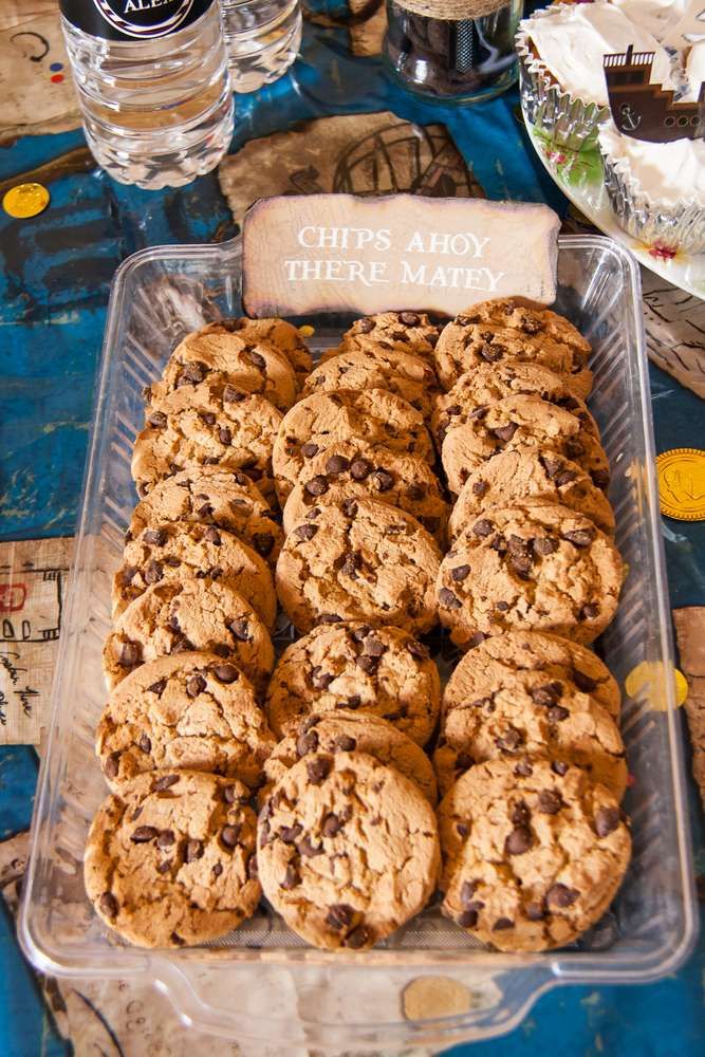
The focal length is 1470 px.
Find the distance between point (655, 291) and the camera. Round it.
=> Depth: 65 centimeters.
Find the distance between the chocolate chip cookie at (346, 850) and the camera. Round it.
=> Depth: 45 centimeters.
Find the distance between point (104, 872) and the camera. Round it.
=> Depth: 46 centimeters.
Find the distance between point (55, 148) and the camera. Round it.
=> Depth: 73 centimeters.
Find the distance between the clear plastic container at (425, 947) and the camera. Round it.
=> Depth: 46 centimeters.
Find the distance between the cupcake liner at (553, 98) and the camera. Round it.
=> Depth: 63 centimeters.
